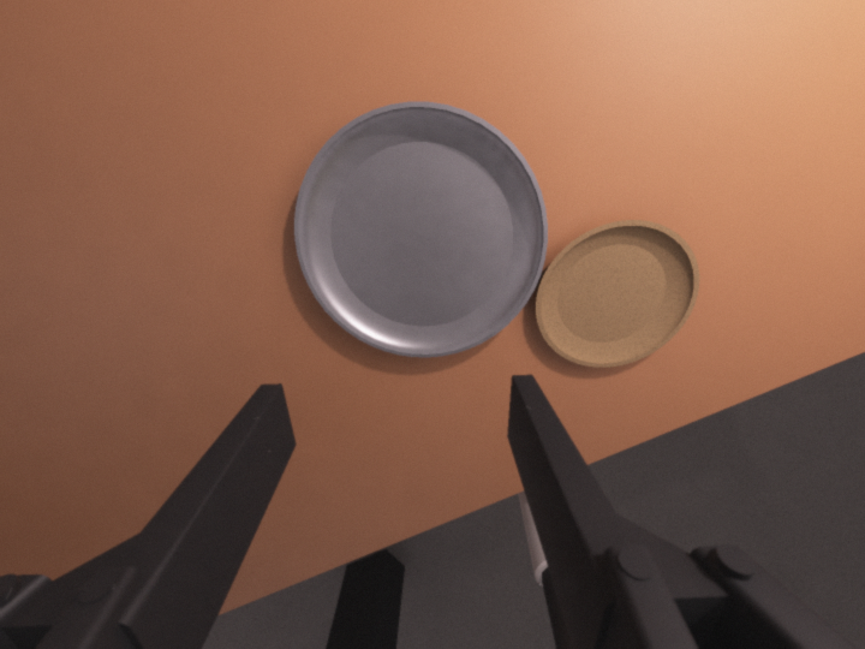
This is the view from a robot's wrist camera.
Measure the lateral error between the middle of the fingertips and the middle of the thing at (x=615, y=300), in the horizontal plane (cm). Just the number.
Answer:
18
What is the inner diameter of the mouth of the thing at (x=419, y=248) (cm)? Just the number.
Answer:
21
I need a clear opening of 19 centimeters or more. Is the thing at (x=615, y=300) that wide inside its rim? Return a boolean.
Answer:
False
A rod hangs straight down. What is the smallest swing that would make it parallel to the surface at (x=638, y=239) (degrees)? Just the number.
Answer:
69
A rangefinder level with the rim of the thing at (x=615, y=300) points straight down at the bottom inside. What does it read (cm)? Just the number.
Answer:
1
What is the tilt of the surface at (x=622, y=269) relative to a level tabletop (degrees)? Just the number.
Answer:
0
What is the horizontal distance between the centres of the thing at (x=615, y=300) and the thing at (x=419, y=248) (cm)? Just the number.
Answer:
19
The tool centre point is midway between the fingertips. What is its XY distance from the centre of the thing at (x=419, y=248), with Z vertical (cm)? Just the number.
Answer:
1
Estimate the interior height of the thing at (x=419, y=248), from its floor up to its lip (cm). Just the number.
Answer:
2
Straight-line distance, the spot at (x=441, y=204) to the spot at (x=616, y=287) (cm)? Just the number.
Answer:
18
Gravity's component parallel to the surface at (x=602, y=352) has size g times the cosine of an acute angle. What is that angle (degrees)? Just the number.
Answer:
65
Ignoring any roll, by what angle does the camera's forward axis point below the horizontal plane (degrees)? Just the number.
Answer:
65
